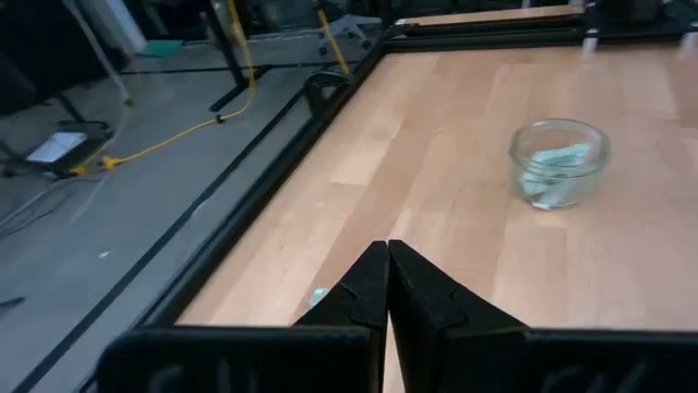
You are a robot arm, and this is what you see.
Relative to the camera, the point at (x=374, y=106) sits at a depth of 0.50 m.
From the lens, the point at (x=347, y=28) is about 3.38 m away.
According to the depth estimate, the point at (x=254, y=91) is 2.95 m from the camera.
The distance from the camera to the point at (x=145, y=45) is 4.58 m.
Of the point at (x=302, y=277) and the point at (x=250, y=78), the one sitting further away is the point at (x=250, y=78).
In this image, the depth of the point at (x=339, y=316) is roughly 0.06 m.
